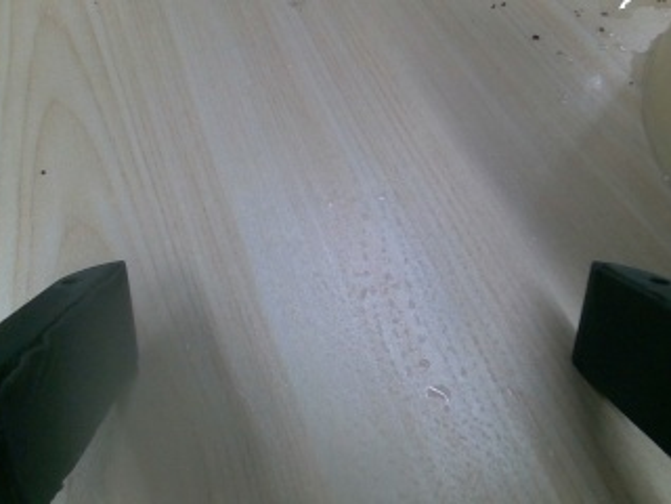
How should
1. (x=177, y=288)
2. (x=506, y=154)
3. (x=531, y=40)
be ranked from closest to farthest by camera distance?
(x=177, y=288) → (x=506, y=154) → (x=531, y=40)

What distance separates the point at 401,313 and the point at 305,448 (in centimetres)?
3.5

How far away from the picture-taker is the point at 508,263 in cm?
11.0

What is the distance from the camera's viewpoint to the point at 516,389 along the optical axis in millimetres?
96

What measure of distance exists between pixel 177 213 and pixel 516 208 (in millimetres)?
85

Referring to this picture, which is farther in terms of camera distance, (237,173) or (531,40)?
(531,40)

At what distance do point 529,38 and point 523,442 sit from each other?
0.392ft

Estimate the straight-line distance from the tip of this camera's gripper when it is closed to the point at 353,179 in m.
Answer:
0.03

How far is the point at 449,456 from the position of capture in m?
0.09

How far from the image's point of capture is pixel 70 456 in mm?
61

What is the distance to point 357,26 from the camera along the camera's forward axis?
0.479 feet

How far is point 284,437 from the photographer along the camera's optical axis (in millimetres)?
90

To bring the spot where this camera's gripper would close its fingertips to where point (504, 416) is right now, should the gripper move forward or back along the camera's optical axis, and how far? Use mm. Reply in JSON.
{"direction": "back", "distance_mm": 19}

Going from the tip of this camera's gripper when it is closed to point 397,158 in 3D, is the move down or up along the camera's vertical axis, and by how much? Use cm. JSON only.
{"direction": "up", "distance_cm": 3.1}

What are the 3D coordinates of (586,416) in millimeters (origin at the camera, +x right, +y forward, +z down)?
(51, 95, 33)

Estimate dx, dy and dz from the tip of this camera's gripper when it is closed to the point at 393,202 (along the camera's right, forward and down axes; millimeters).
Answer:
(12, 3, -19)

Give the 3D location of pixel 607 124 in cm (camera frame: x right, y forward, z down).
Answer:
(7.5, 13.0, -3.5)

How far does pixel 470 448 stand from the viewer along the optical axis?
0.298 feet

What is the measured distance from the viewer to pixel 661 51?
135mm

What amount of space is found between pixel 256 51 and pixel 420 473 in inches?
4.86

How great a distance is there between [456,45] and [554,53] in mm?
30

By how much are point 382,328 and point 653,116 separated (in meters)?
0.10

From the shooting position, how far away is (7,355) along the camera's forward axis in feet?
0.17

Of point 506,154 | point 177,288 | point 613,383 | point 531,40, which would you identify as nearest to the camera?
point 613,383

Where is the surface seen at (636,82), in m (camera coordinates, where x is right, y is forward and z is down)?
(0.088, 0.138, -0.050)

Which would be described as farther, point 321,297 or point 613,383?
point 321,297
